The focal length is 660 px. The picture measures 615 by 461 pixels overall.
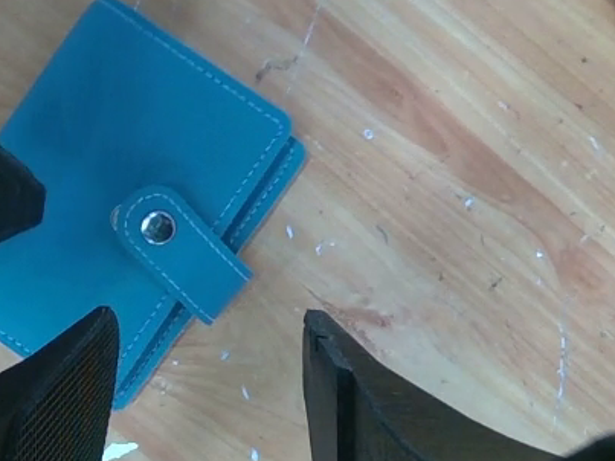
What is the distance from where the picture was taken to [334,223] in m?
0.215

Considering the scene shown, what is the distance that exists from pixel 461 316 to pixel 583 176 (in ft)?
0.200

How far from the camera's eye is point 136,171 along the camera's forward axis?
0.623 ft

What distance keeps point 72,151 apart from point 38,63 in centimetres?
3.6

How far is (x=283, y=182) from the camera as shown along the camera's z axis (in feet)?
0.673

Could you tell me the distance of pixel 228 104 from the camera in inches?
7.56

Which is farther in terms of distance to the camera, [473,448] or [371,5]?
[371,5]

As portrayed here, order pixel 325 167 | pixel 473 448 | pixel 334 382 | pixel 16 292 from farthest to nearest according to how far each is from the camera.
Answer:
pixel 325 167, pixel 16 292, pixel 334 382, pixel 473 448

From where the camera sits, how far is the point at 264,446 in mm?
215

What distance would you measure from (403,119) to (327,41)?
0.115ft

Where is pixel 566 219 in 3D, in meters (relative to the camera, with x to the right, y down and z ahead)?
(0.084, -0.004, 0.226)

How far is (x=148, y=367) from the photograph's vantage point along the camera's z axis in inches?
7.93

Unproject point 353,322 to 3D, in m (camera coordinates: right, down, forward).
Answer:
(0.014, 0.030, 0.218)

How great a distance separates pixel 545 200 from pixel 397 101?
0.193 feet

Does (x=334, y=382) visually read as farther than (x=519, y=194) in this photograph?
No

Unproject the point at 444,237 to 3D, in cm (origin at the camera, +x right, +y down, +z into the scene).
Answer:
(4.4, 0.2, 22.1)

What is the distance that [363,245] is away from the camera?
0.217 meters

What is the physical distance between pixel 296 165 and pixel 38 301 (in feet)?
0.290

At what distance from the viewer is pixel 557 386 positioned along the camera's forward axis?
0.228 meters

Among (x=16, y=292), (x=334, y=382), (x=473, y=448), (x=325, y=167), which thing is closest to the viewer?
(x=473, y=448)

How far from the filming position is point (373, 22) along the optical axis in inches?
8.45

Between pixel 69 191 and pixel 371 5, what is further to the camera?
pixel 371 5

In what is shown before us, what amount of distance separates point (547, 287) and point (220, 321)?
108 mm
